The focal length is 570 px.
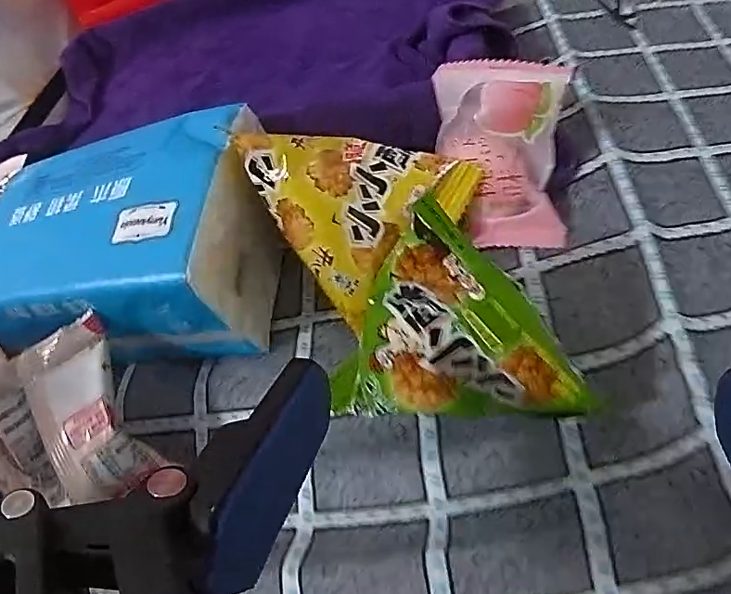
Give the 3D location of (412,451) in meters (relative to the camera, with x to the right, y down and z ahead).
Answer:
(0.013, 0.048, 0.173)

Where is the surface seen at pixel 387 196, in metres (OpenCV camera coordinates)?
(0.007, -0.034, 0.191)

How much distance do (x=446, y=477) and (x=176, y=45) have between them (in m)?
0.377

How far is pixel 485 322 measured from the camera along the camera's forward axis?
0.138 metres

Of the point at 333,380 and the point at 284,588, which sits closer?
the point at 284,588

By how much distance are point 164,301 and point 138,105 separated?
239mm

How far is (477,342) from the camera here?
144 millimetres

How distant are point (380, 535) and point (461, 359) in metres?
0.060

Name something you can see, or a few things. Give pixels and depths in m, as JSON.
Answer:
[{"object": "green triangular packet", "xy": [455, 337], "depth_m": 0.147}, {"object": "pink peach packet", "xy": [500, 133], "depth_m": 0.191}, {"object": "purple cloth", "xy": [288, 40], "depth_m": 0.342}]

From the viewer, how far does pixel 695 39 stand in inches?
9.16

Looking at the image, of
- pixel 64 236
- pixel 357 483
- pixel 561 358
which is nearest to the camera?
pixel 561 358

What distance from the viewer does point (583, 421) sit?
159 millimetres

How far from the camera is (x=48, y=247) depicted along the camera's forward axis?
0.661 feet

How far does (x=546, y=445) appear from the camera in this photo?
160 mm

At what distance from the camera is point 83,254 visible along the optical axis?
0.191 meters

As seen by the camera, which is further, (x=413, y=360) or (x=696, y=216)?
(x=696, y=216)

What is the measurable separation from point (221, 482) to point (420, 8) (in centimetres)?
31.2

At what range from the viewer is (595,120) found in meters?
0.215
